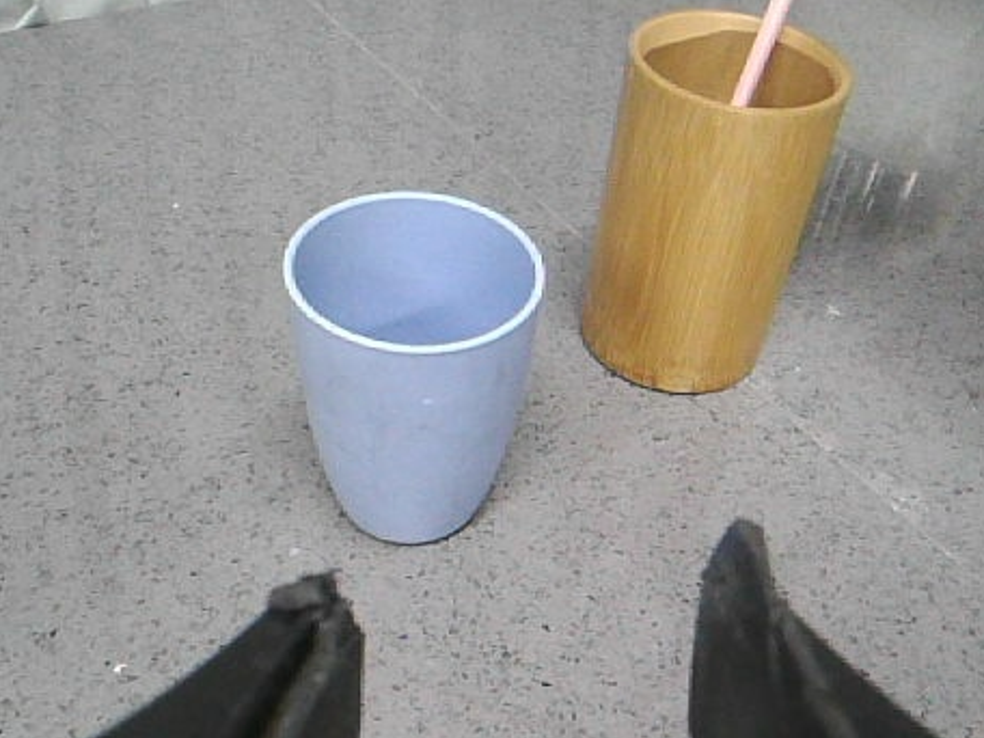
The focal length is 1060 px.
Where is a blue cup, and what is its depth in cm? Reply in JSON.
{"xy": [415, 288], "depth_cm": 36.5}
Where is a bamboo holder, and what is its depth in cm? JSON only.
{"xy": [713, 180], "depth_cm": 37.4}
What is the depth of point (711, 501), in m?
0.41
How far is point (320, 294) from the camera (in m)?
0.34
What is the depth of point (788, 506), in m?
0.41
